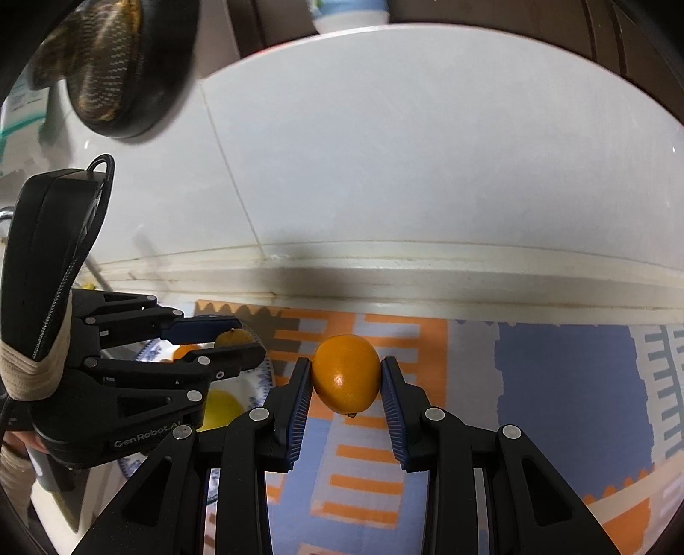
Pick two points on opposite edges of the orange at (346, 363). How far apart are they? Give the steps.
Actual size ≈ 3.6 cm
Edge pixels: (346, 334), (346, 414)
Size in pixels = 414 − 334 = 80 px
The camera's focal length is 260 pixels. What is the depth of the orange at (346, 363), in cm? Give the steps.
Distance = focal length × actual size / size in pixels = 260 × 3.6 / 80 = 11.7 cm
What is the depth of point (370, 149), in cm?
17.4
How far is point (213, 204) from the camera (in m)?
0.237
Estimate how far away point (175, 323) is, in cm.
13.9
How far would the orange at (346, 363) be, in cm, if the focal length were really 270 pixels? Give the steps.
Distance = focal length × actual size / size in pixels = 270 × 3.6 / 80 = 12.2 cm
